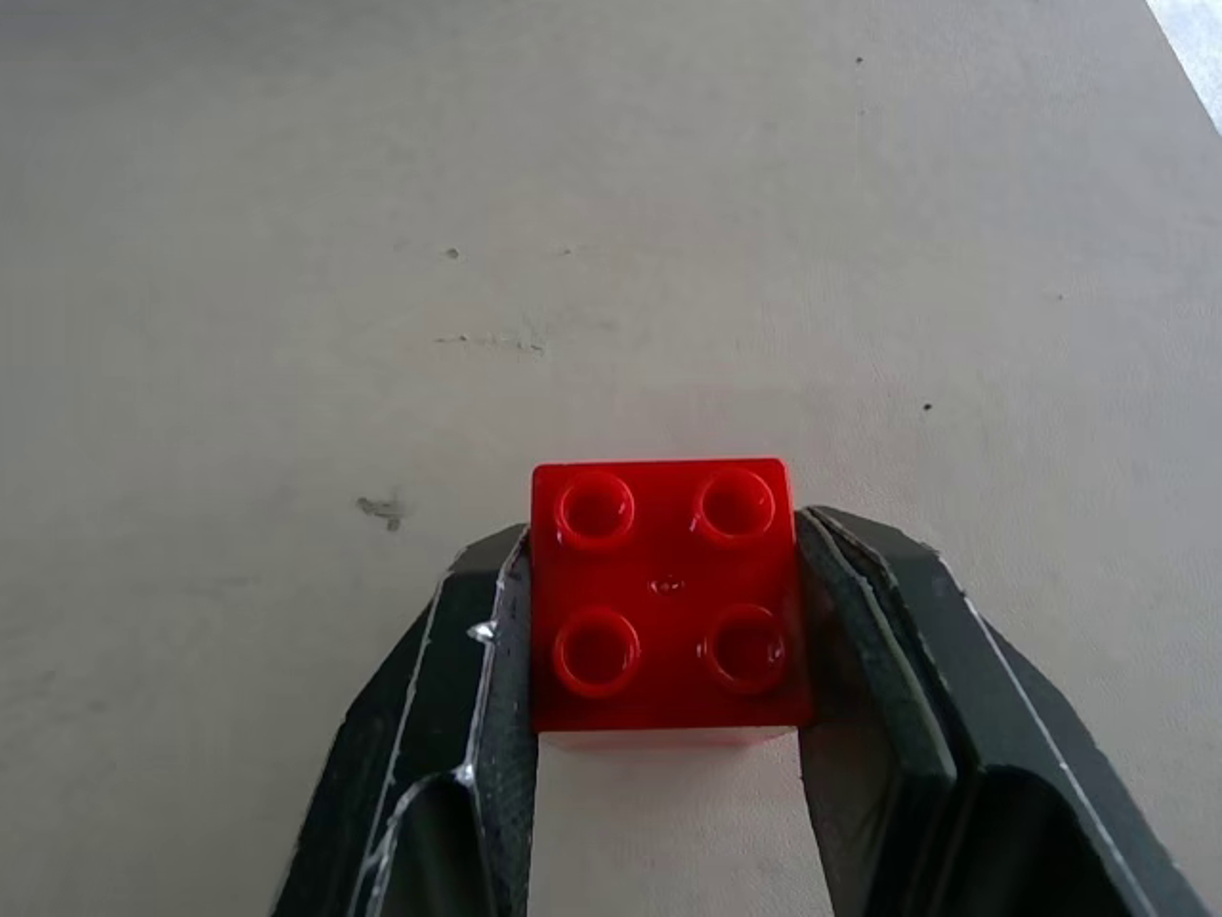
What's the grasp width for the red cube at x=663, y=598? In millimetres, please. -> Roughly 30 mm.
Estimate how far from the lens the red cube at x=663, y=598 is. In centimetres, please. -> Roughly 8.4 cm.
